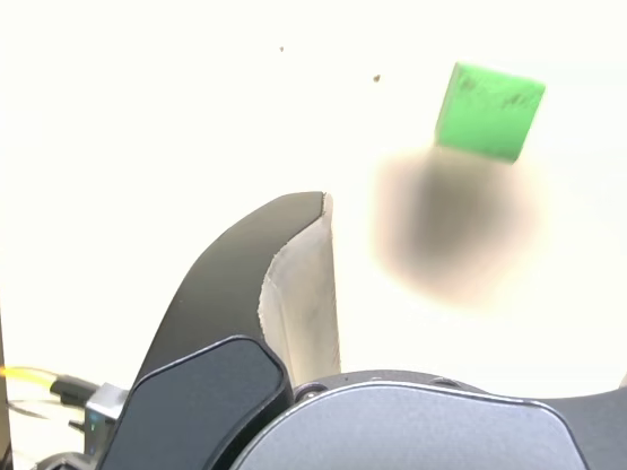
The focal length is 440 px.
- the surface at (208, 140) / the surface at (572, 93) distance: 21.6 cm
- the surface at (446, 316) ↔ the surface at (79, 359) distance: 33.2 cm
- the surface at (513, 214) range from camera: 26.5 cm
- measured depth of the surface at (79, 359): 41.1 cm
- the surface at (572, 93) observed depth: 23.1 cm
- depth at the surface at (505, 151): 21.9 cm
